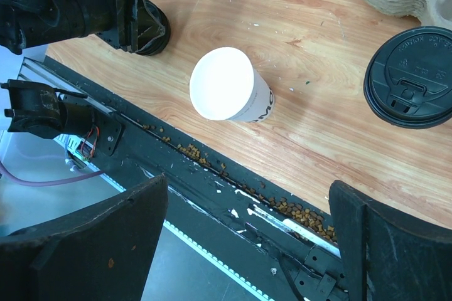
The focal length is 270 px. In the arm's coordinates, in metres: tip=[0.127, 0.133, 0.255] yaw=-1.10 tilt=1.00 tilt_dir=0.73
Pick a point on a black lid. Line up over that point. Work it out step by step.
Black lid: at (420, 76)
Spot straight below the gripper: (321, 173)
Error right in the image ≈ 0.107 m
Error up in the image ≈ 0.086 m
Image right, in the arm's axes = (cos(yaw), sin(yaw)) = (cos(-1.10), sin(-1.10)) = (0.454, -0.891)
Image up, in the arm's axes = (-sin(yaw), cos(yaw)) = (0.891, 0.454)
Move = error right × image right + error up × image up = 0.107 × (0.454, -0.891) + 0.086 × (0.891, 0.454) = (0.125, -0.056) m
Goal = tip + move = (0.127, 0.133) + (0.125, -0.056) = (0.252, 0.077) m
Length of the move = √(0.125² + (-0.056)²) = 0.137 m
Already lined up (within 0.02 m)? 0.137 ≥ 0.02, so no
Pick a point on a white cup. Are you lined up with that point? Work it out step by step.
White cup: at (232, 96)
Spot straight below the gripper: (321, 173)
Error right in the image ≈ -0.082 m
Error up in the image ≈ 0.090 m
Image right, in the arm's axes = (cos(yaw), sin(yaw)) = (cos(-1.10), sin(-1.10)) = (0.454, -0.891)
Image up, in the arm's axes = (-sin(yaw), cos(yaw)) = (0.891, 0.454)
Move = error right × image right + error up × image up = -0.082 × (0.454, -0.891) + 0.090 × (0.891, 0.454) = (0.043, 0.114) m
Goal = tip + move = (0.127, 0.133) + (0.043, 0.114) = (0.170, 0.247) m
Length of the move = √(0.043² + 0.114²) = 0.122 m
Lined up (within 0.02 m)? 0.122 ≥ 0.02, so no
